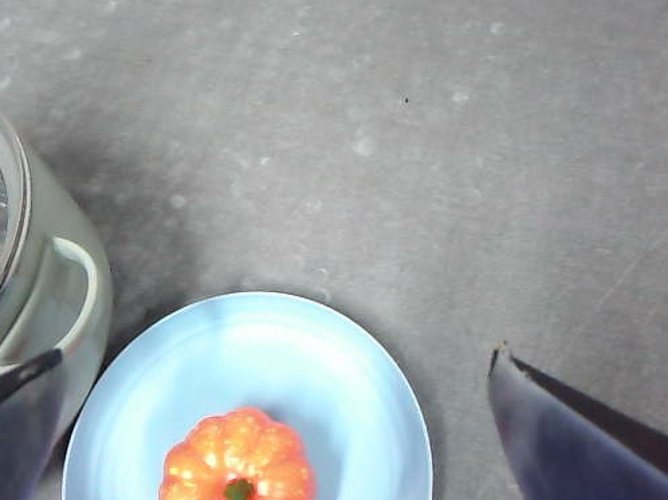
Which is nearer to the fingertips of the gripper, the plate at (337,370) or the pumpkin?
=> the pumpkin
